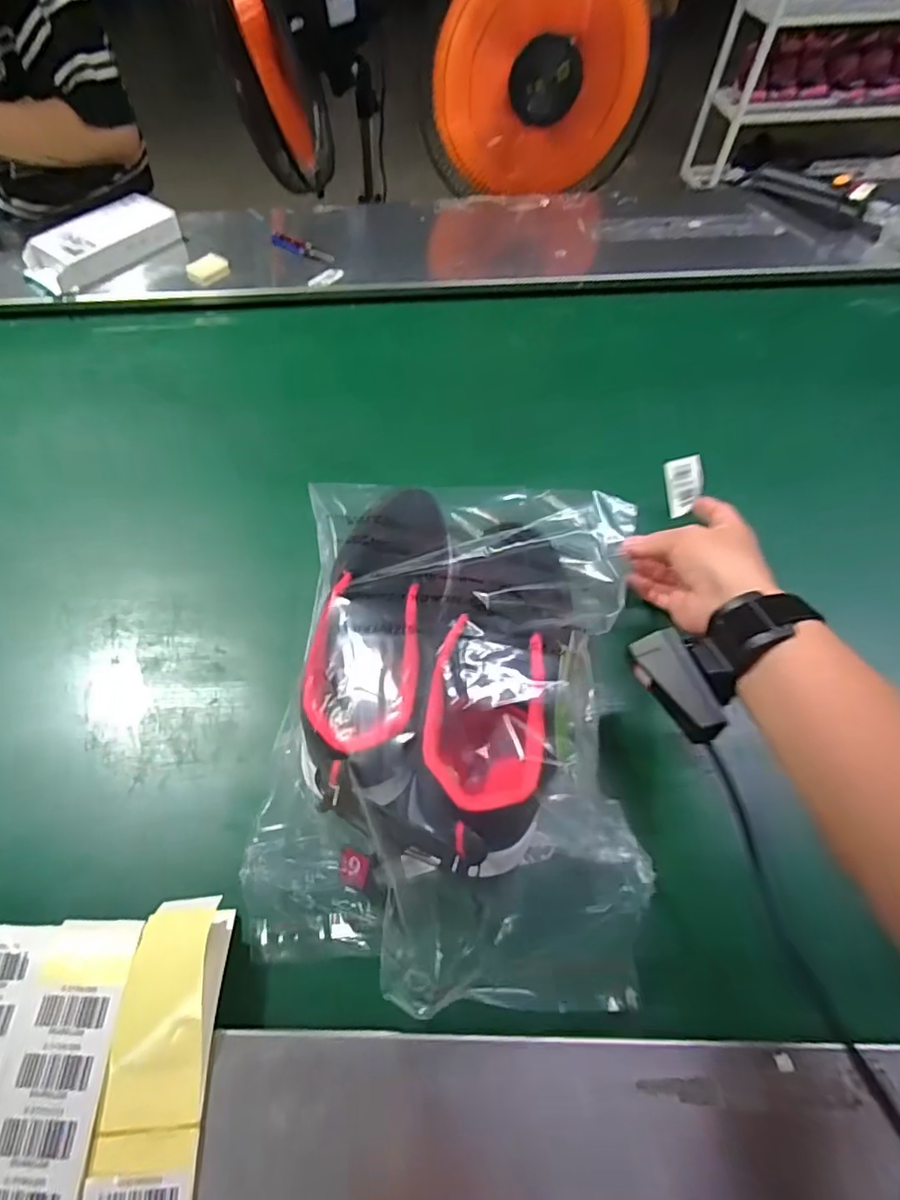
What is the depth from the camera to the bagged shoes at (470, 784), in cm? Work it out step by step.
Edges: (427, 487), (427, 1020)
Actual size parallel to the image plane ≈ 36.6 cm
Size in pixels = 1020 - 487 = 533 px
Focal length ≈ 570 px
Distance from the camera = focal length · actual size / size in pixels = 570 · 36.6 / 533 = 39.1 cm
